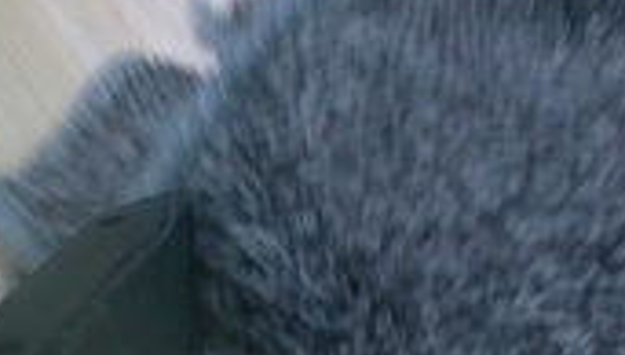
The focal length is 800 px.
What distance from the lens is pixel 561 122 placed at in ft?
0.408

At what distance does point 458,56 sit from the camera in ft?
0.442

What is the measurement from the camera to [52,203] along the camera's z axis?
12.8 centimetres

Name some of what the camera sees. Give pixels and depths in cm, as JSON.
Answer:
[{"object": "bunched grey cloth", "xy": [513, 298], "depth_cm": 10.8}]

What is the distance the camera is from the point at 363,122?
0.127m

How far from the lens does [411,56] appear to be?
0.135 m

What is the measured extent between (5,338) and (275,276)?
0.047 m

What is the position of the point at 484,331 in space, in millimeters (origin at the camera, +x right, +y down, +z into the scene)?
(24, 21, 106)

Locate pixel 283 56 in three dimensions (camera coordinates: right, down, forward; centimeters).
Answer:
(-0.4, -2.0, 13.5)

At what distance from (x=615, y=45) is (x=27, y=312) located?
0.104 metres

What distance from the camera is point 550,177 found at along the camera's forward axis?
11.9 centimetres

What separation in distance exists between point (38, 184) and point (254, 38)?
42 millimetres

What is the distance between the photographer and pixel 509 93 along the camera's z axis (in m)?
0.129

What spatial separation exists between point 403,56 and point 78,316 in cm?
8.0

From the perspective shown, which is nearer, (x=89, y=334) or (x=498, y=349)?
(x=89, y=334)

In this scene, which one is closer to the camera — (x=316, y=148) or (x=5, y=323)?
(x=5, y=323)

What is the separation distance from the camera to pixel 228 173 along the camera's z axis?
0.392 ft

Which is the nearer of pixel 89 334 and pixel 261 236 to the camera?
pixel 89 334
